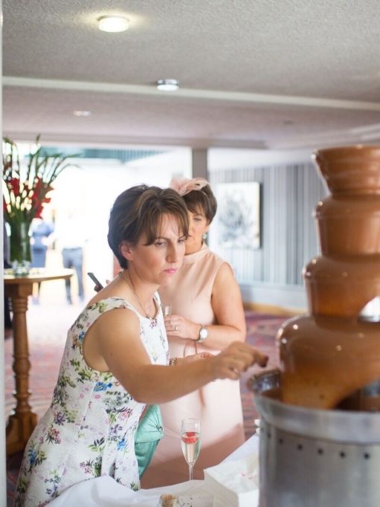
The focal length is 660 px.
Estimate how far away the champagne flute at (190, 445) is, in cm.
187.6
